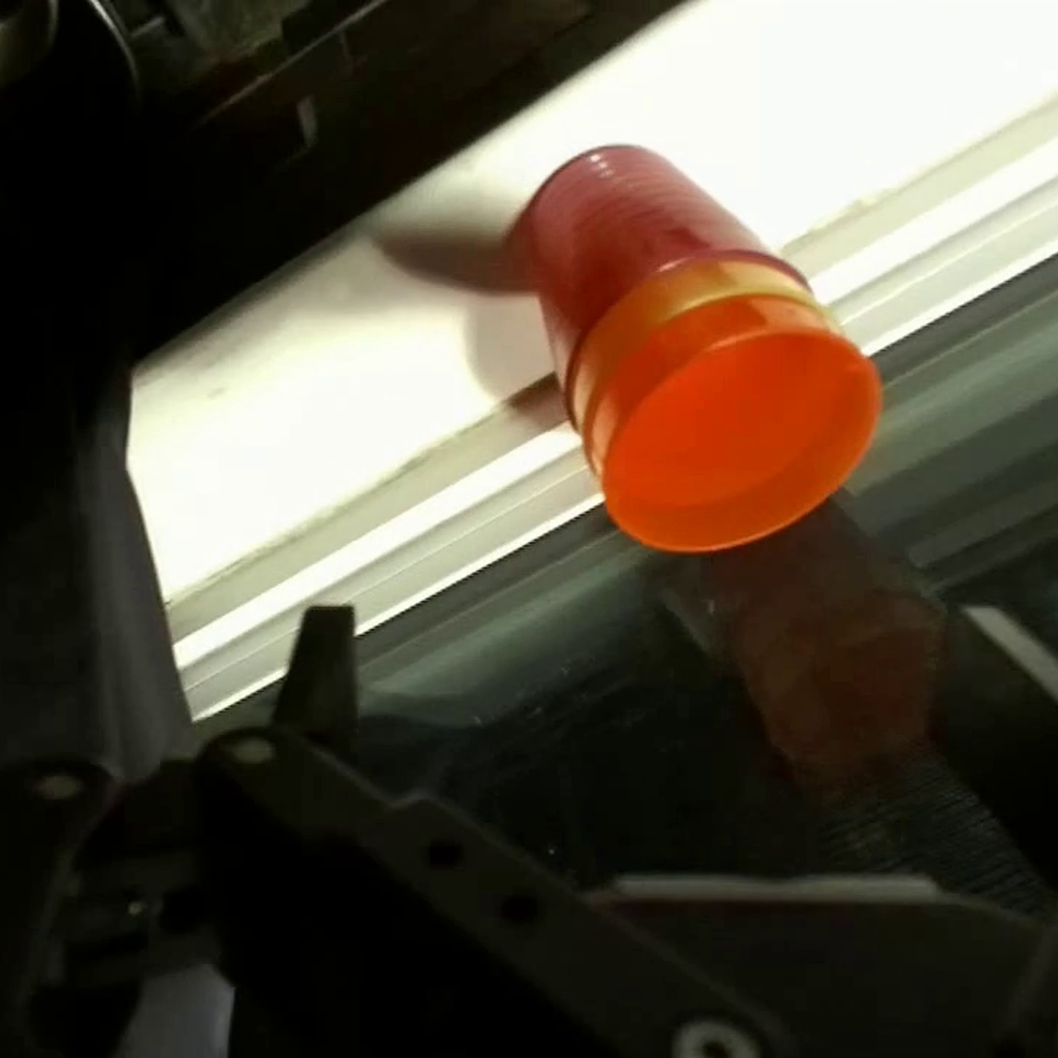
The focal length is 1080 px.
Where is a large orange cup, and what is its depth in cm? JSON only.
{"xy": [720, 387], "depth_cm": 27.5}
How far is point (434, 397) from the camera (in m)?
0.41
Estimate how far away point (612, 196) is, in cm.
32.1
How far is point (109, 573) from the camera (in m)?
0.34
